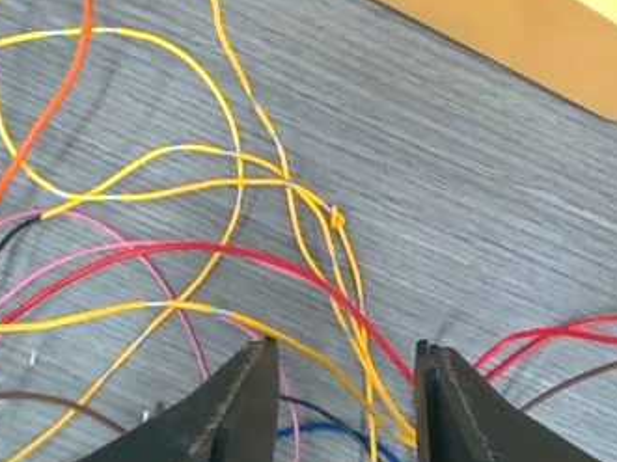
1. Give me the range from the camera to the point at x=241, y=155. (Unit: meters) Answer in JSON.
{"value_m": 0.21}
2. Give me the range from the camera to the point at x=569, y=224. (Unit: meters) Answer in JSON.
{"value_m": 0.22}
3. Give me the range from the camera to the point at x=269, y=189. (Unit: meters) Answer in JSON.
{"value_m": 0.22}
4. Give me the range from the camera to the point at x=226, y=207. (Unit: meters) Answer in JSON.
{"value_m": 0.21}
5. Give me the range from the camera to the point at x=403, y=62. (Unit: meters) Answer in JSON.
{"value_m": 0.22}
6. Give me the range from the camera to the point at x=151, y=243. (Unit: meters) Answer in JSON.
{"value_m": 0.21}
